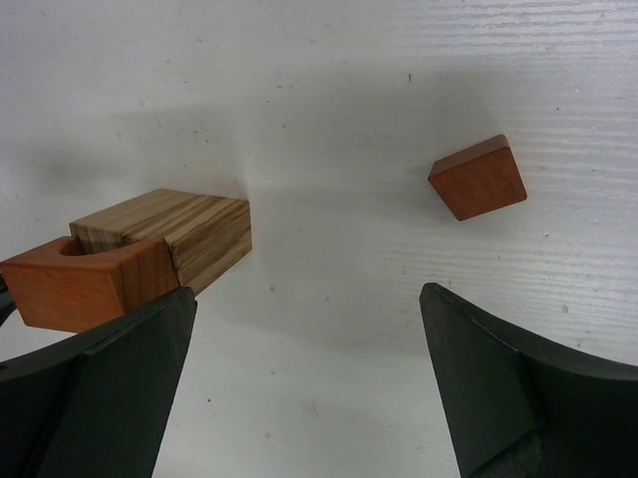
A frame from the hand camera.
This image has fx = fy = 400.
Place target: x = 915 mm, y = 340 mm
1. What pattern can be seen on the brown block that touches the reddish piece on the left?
It has streaky wood grain with alternating light and dark brown stripes.
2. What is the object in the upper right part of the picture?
A small reddish-brown wooden block
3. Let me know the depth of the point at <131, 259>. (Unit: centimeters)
14.0 cm
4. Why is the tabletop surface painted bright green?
The surface isn't green; it is a whitish grey.
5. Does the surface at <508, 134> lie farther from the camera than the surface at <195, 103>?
no
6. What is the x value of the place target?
915 mm
